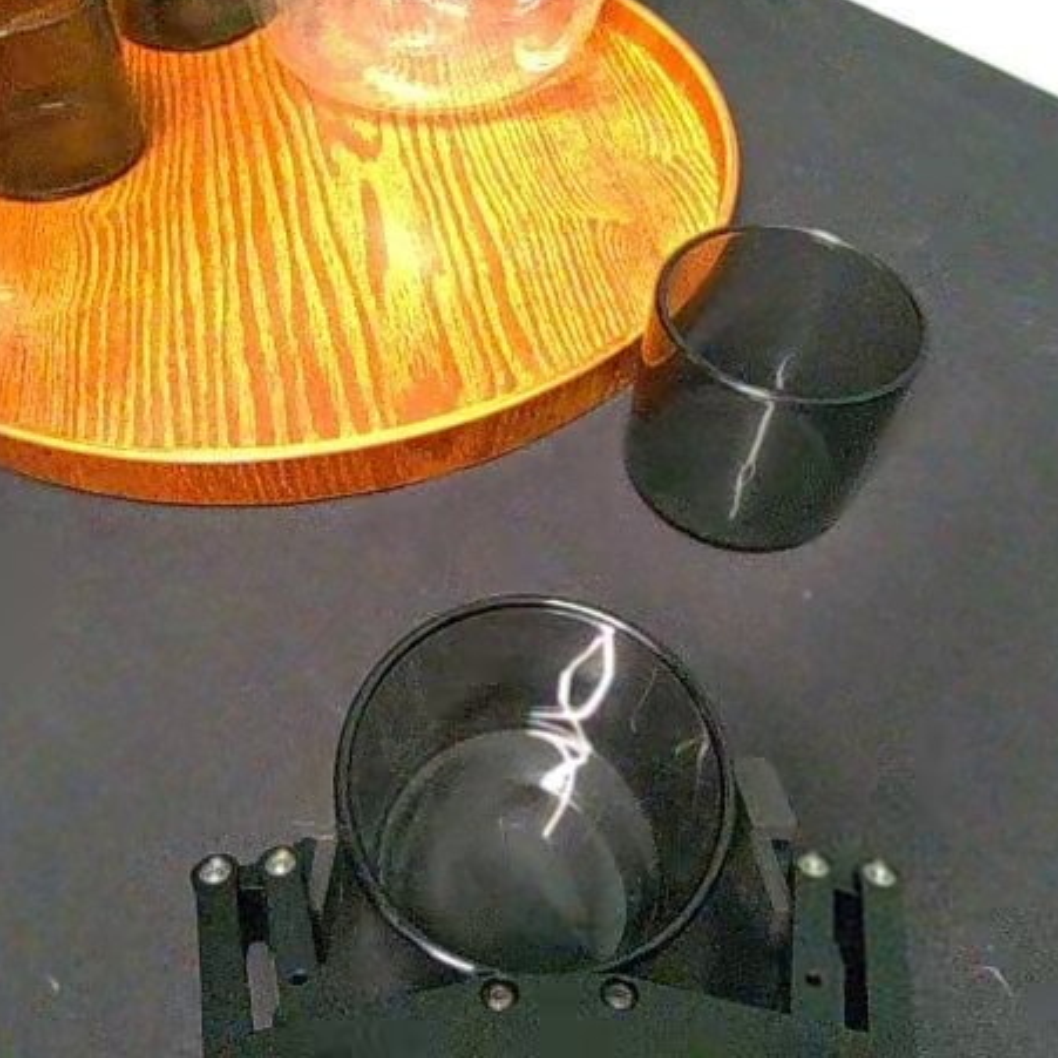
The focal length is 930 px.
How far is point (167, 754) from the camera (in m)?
0.21
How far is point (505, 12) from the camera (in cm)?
32.6
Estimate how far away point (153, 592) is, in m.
0.23
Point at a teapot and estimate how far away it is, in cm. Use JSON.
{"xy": [390, 19], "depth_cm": 32.8}
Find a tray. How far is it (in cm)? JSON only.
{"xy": [322, 301], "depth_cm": 29.8}
